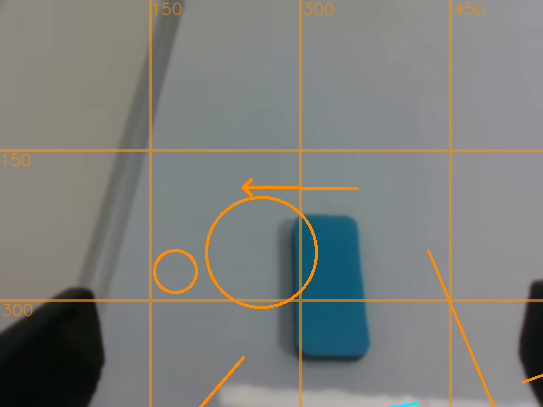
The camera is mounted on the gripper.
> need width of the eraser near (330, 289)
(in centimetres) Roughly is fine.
5 cm.
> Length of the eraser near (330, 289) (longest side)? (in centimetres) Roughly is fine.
10 cm.
